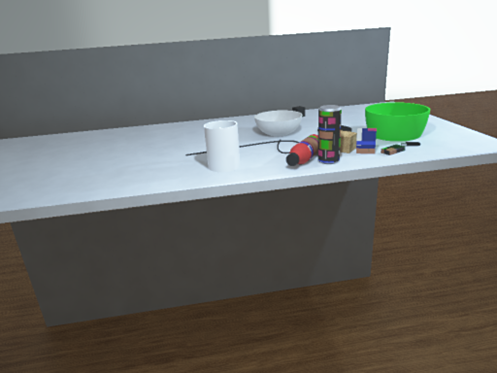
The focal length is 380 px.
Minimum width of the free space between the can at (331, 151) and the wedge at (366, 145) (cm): 6.4
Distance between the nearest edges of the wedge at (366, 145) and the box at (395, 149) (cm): 1.4
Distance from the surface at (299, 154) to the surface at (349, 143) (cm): 16.2
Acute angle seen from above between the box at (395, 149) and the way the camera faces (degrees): 60
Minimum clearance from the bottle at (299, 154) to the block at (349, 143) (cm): 3.1
